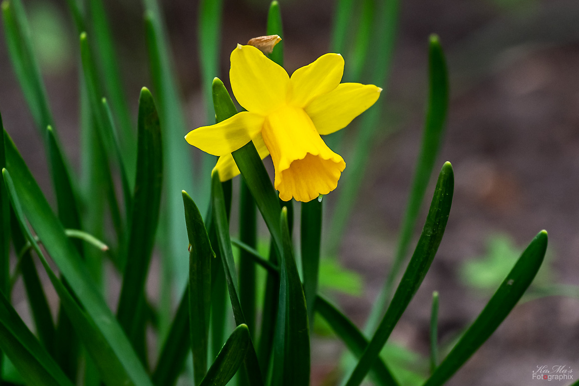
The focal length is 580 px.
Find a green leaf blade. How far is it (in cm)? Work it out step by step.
Position in the image: (422, 167)
Endpoints: (373, 328), (438, 39)
Size in pixels = sqrt((438 - 373)^2 + (328 - 39)^2) = 296 px
Physical size: about 11.5 cm
Depth = focal length * physical size / size in pixels = 580 * 11.5 / 296 = 22.5 cm
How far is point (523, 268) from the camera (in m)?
0.174
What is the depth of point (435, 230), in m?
0.166
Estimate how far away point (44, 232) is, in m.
0.186
